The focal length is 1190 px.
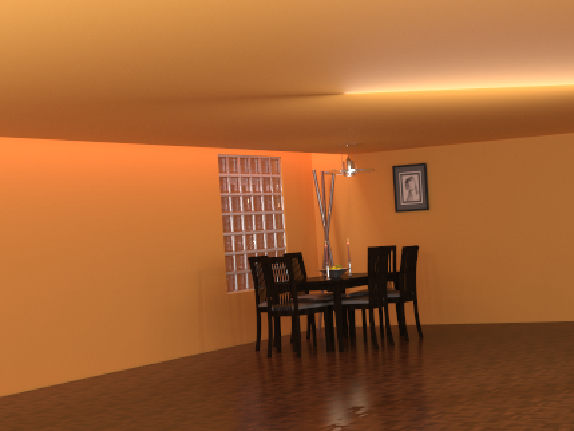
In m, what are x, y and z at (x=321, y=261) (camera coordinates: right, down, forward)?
(0.35, 0.47, 12.02)

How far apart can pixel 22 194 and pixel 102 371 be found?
1.52m

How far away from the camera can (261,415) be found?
645 cm

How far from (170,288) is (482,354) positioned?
9.04 ft

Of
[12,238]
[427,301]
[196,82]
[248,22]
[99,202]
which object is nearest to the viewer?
[248,22]

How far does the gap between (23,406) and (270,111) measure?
2441 millimetres

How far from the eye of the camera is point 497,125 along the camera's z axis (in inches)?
364

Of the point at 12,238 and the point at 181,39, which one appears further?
the point at 12,238

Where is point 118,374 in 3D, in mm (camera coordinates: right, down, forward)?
(-1271, 1202, 9043)

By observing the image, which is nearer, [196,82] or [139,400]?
[196,82]

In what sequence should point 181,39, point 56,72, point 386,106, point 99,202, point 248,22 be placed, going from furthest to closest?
point 99,202 → point 386,106 → point 56,72 → point 181,39 → point 248,22

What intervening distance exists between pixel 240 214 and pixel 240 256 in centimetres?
38

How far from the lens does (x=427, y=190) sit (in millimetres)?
11378

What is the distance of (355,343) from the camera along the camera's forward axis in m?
10.1

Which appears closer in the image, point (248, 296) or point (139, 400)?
point (139, 400)

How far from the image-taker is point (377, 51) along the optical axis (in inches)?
196

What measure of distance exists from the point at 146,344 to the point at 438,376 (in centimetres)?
294

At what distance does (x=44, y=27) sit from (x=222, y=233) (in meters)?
6.64

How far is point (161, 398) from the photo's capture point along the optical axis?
7.48 m

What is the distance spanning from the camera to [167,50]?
4.64m

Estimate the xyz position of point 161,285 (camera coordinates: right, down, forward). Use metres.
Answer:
(-1.02, 0.58, 9.79)

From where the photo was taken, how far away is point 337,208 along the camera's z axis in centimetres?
1191

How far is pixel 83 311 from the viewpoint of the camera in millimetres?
8962
